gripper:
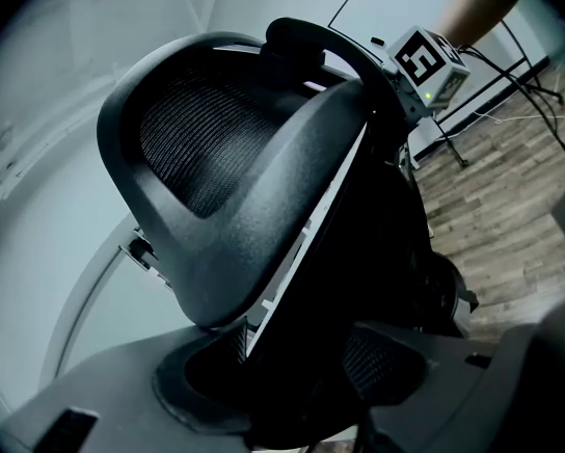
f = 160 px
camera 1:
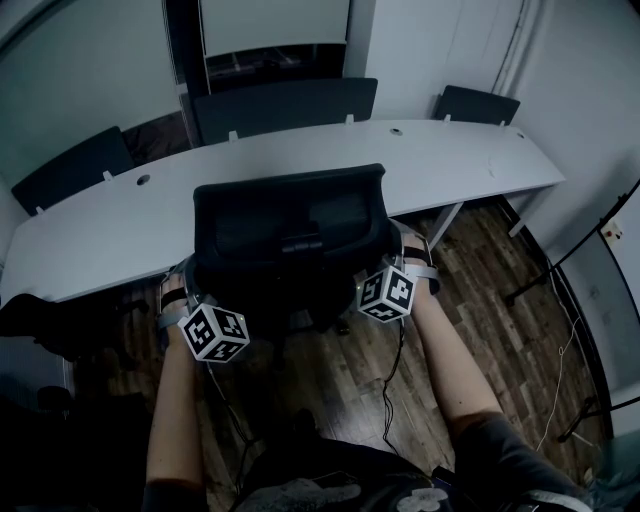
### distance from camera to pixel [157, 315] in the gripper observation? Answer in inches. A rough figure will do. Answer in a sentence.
It's about 30 inches away.

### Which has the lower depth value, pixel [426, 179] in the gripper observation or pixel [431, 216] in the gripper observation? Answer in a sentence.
It's pixel [431, 216] in the gripper observation.

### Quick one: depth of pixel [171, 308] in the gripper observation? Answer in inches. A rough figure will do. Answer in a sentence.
Pixel [171, 308] in the gripper observation sits about 33 inches away.

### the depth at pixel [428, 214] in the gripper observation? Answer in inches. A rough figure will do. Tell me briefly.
Looks like 45 inches.

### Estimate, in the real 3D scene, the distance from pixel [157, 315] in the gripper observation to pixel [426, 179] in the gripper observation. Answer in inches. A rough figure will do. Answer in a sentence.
They're about 110 inches apart.

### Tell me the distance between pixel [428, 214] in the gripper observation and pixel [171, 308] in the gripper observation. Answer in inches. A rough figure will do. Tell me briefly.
About 87 inches, straight-line.

